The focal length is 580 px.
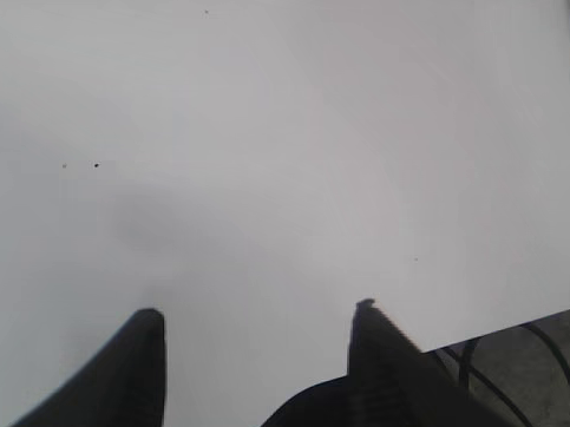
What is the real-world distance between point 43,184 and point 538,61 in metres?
0.25

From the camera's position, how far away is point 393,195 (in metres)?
0.30

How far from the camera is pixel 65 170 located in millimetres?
242

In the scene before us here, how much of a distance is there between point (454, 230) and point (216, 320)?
13.5 centimetres

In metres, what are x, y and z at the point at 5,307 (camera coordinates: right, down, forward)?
(-0.120, 0.040, 0.245)

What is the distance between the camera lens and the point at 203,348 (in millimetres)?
280

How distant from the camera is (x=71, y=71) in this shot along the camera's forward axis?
235 millimetres

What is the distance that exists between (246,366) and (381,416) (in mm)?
199

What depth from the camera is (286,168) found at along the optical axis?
0.28 metres

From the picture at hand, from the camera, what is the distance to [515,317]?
1.118ft

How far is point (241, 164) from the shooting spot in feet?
0.88

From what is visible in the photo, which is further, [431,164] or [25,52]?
[431,164]

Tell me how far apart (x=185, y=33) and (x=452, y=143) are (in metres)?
0.15

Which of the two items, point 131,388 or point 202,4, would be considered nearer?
point 131,388

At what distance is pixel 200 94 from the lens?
0.837ft

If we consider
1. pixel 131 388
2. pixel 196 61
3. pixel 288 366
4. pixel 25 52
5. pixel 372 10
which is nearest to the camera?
pixel 131 388

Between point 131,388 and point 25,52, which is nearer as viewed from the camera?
point 131,388

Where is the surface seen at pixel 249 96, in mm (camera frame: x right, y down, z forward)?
(-16, -54, 263)

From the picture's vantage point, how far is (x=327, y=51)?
27.2cm

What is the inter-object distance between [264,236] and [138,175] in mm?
67

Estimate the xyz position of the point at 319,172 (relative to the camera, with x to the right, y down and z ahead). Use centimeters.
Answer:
(1.7, -2.0, 28.2)

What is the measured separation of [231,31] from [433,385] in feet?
0.66

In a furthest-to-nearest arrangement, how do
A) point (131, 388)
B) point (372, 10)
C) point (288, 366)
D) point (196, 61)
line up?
point (288, 366) > point (372, 10) > point (196, 61) > point (131, 388)
